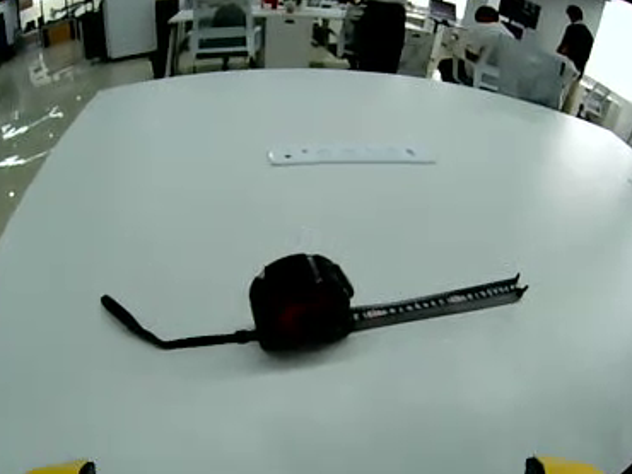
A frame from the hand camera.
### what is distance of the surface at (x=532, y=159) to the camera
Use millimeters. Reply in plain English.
The z-distance from the camera to the surface at (x=532, y=159) is 734 millimeters.

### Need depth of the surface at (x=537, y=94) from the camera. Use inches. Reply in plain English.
The surface at (x=537, y=94) is at a depth of 56.4 inches.

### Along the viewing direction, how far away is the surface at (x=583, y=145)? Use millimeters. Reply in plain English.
From the lens, the surface at (x=583, y=145) is about 951 millimeters away.

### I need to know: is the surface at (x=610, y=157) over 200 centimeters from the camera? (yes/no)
no

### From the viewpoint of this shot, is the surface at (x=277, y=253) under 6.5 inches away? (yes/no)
no

